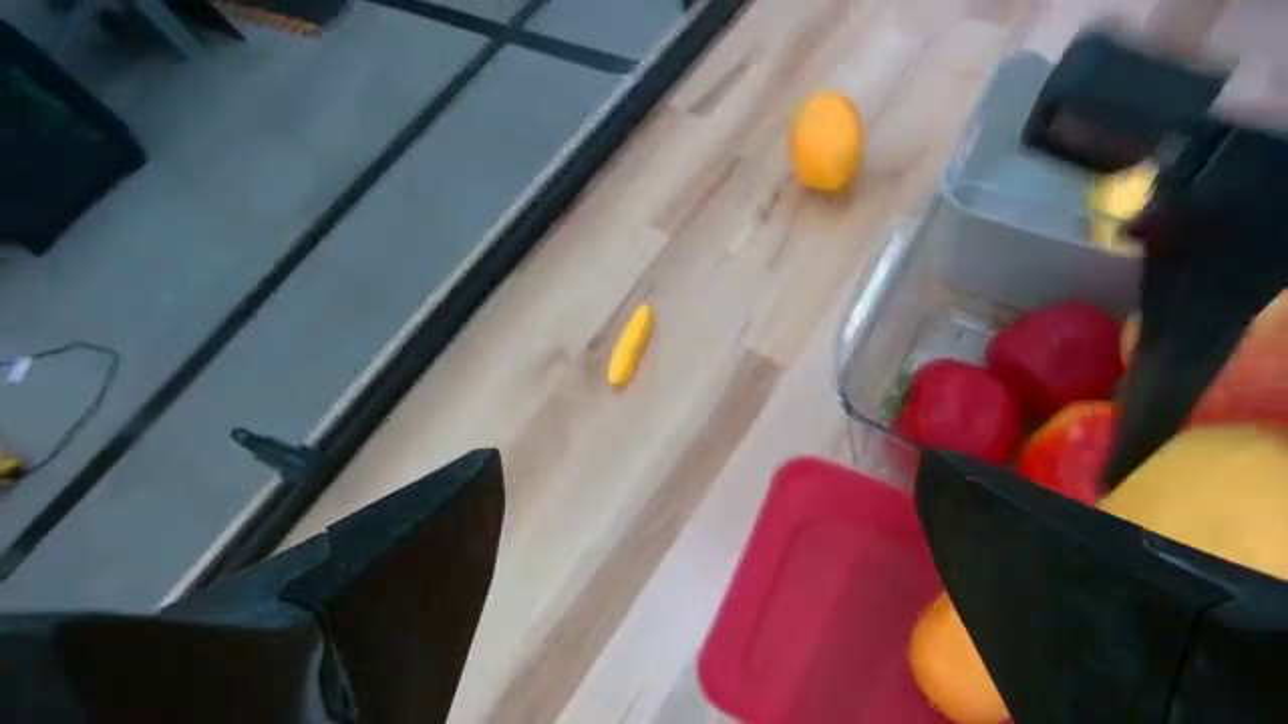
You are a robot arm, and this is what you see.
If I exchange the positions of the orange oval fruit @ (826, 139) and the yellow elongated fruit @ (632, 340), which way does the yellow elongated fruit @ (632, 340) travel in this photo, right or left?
right
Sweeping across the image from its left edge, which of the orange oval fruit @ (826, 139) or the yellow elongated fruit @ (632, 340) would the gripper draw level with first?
the yellow elongated fruit
